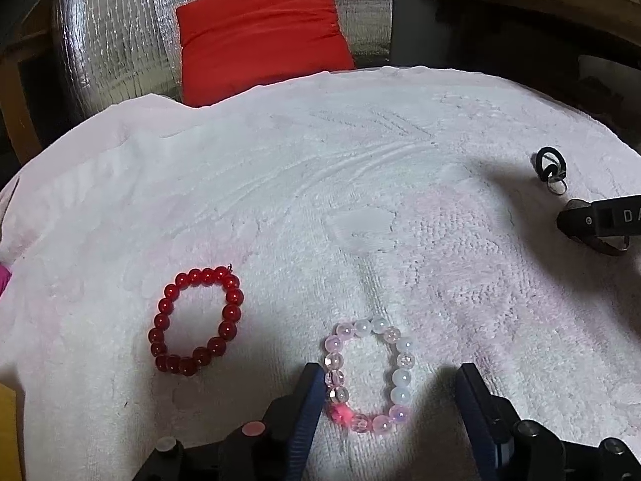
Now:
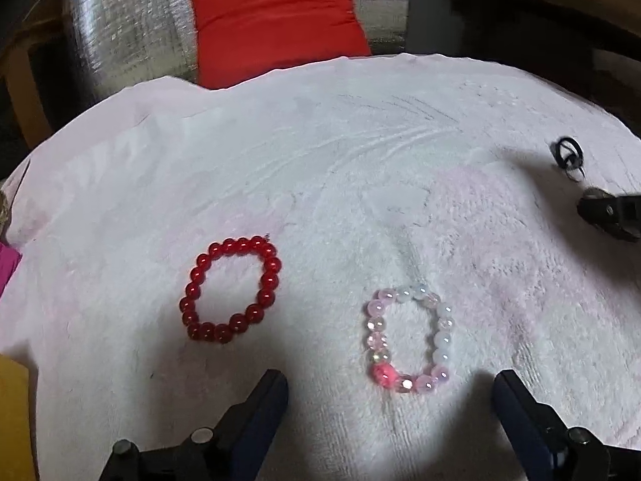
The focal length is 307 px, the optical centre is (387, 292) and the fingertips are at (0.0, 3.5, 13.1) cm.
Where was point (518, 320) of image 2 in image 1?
[485, 353]
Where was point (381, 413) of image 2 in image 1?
[338, 451]
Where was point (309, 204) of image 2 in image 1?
[273, 231]
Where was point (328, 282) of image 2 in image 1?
[289, 315]
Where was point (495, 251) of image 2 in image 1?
[464, 277]
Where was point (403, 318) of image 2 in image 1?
[362, 354]
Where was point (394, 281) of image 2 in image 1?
[355, 313]
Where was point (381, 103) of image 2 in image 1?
[358, 119]
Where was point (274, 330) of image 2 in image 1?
[235, 364]
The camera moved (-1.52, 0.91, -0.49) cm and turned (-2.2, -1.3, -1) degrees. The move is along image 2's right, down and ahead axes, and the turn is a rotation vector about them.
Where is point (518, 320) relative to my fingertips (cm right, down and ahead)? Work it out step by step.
Match in image 1: (485, 353)
Lens distortion: too large to triangulate
Estimated depth ≈ 13.3 cm
Right of the camera ≈ 6.1 cm
Down from the camera ≈ 1.3 cm
From the fingertips = (right, down, depth) - fingertips = (6.1, 1.3, 13.3) - (0.0, 3.5, 13.1) = (6.1, -2.2, 0.2) cm
If I closed now, would that point be between the fingertips? no
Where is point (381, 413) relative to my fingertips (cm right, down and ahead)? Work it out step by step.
Match in image 1: (338, 451)
Lens distortion: too large to triangulate
Estimated depth ≈ 11.1 cm
Right of the camera ≈ -0.2 cm
Down from the camera ≈ 4.7 cm
From the fingertips = (right, down, depth) - fingertips = (-0.2, 4.7, 11.1) - (0.0, 3.5, 13.1) = (-0.2, 1.2, -2.0) cm
If I closed now, would that point be between the fingertips? yes
